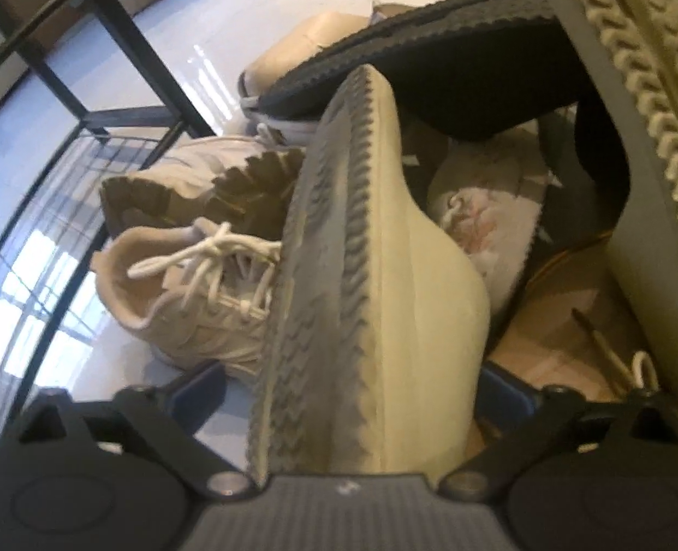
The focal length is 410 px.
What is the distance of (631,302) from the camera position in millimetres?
132

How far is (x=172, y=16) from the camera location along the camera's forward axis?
842 mm

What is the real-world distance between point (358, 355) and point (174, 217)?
0.250 m

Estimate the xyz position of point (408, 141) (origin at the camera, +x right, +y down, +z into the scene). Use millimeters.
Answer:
(41, -79, 228)

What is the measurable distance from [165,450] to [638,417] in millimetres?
102

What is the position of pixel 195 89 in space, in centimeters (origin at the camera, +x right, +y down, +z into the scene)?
(-22.1, -28.4, 54.7)

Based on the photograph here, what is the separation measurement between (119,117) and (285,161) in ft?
1.233

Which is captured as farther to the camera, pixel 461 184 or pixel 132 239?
pixel 132 239

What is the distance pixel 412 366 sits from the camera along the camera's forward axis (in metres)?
0.099

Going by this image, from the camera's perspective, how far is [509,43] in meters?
0.157

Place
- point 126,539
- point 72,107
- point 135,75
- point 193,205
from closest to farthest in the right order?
1. point 126,539
2. point 193,205
3. point 72,107
4. point 135,75

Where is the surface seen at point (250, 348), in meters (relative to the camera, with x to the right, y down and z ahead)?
(-0.049, 0.041, 0.220)

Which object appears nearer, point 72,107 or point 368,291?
point 368,291

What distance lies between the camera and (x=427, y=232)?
0.427ft

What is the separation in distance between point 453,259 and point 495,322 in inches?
2.61

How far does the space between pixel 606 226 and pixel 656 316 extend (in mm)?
158

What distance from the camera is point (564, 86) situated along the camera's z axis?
0.540 feet

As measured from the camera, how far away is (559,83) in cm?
16.4

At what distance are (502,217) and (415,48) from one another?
3.85 inches

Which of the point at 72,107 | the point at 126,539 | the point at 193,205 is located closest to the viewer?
the point at 126,539

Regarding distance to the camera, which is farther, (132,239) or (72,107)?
(72,107)

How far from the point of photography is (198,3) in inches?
32.44

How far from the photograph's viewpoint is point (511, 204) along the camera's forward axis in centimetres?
18.6
